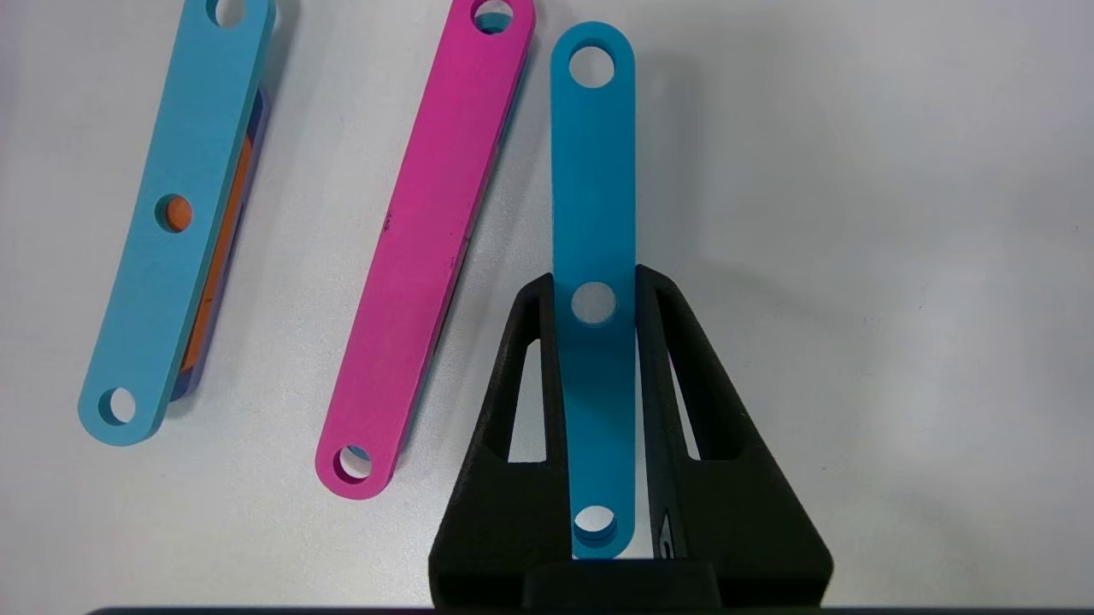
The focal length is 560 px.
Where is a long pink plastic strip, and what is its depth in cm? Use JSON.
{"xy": [480, 58], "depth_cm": 12.8}
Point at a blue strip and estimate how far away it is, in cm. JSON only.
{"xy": [591, 112], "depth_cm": 12.2}
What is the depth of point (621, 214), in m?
0.124
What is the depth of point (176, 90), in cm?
13.1
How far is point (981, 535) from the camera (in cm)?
14.0
